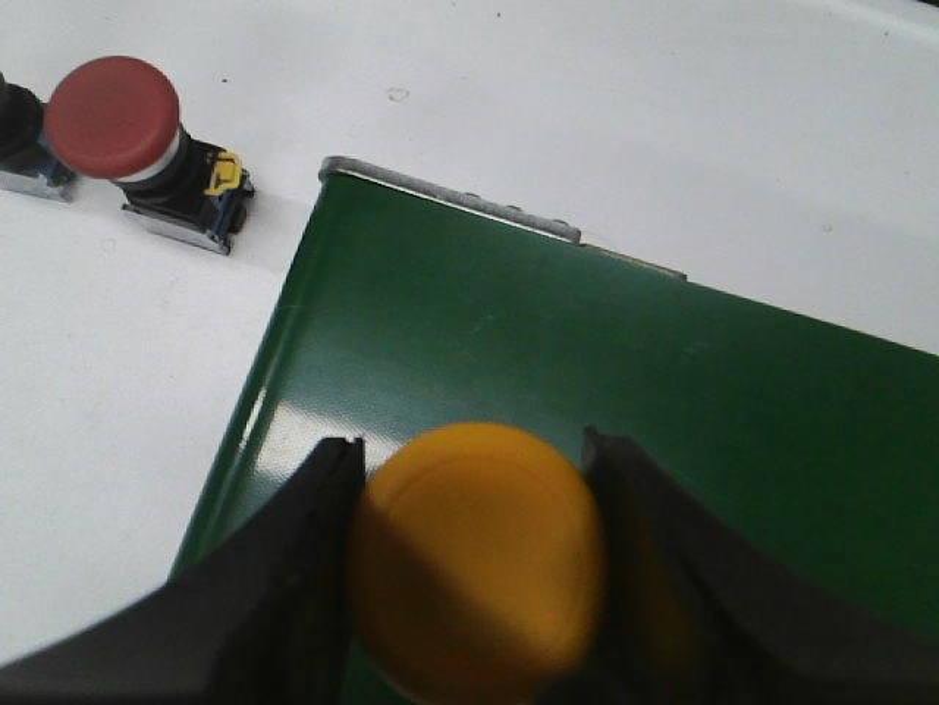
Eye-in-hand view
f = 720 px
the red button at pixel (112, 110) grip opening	3.8 cm
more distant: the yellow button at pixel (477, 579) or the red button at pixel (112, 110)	the red button
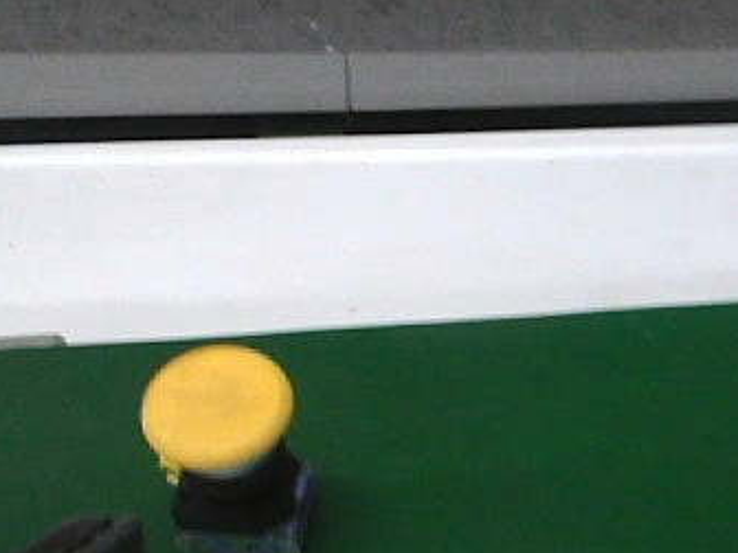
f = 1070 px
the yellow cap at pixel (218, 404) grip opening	3.8 cm
